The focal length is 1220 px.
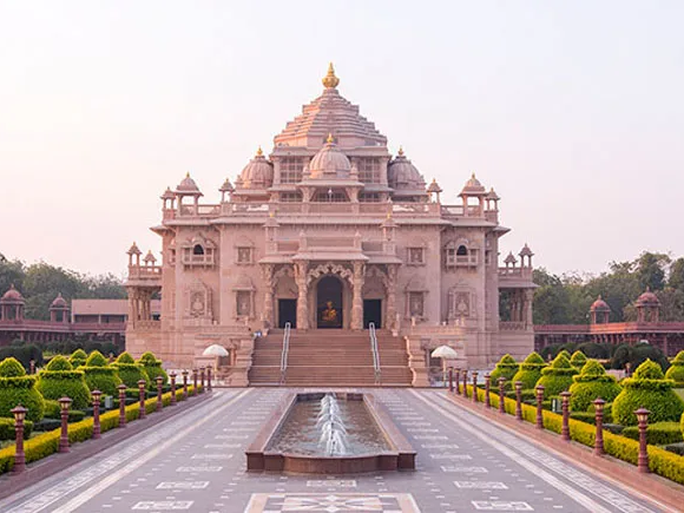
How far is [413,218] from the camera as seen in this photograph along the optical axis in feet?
199

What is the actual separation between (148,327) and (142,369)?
28691mm

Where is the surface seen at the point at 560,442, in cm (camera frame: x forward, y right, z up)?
(2224, 397, -339)

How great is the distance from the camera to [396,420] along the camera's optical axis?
29.0m

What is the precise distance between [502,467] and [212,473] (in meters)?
4.62

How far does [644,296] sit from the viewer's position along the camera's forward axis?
76.8m

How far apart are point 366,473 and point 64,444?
17.8ft

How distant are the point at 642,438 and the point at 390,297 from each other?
1604 inches

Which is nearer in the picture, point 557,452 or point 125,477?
point 125,477

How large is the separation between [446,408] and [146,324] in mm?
33954

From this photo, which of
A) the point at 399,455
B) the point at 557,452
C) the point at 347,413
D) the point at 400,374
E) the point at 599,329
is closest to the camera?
the point at 399,455

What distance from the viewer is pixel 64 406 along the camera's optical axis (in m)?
20.8

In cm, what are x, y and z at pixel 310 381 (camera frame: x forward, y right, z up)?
(4617, -118, -473)

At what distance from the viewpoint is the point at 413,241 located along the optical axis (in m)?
60.7

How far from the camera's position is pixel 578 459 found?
20552 millimetres

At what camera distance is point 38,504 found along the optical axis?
15.5 m

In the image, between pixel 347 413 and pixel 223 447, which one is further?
pixel 347 413

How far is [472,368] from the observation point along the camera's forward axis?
58824 millimetres

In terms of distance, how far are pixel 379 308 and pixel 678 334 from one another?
2445 cm

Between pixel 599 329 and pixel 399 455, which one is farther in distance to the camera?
pixel 599 329

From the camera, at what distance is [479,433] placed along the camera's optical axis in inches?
1015

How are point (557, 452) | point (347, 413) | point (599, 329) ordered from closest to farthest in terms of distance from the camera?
point (557, 452), point (347, 413), point (599, 329)

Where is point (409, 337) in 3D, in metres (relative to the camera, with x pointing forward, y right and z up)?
(50.53, 2.81, -3.37)
